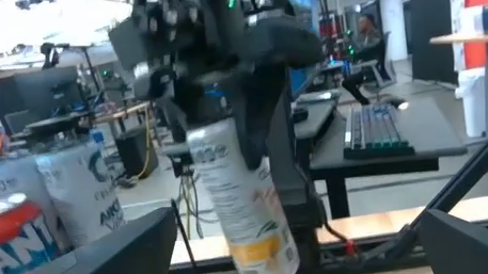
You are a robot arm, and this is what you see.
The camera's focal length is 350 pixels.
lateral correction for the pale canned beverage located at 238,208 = Left
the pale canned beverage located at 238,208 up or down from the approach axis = Down
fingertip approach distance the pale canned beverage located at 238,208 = 158 mm
